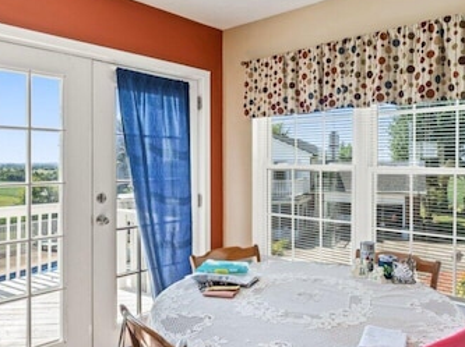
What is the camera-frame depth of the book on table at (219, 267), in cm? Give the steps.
Edges: (197, 267), (249, 269)
True span across the line of sight ≈ 25.6 cm
Apparent span = sqrt((249 - 197)^2 + (269 - 267)^2) = 52 px
Focal length ≈ 430 px
Distance = focal length * true span / apparent span = 430 * 25.6 / 52 = 211.7 cm
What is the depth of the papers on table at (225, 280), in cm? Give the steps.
Edges: (193, 279), (259, 280)
True span across the line of sight ≈ 30.9 cm
Apparent span = sqrt((259 - 193)^2 + (280 - 279)^2) = 66 px
Distance = focal length * true span / apparent span = 430 * 30.9 / 66 = 201.3 cm
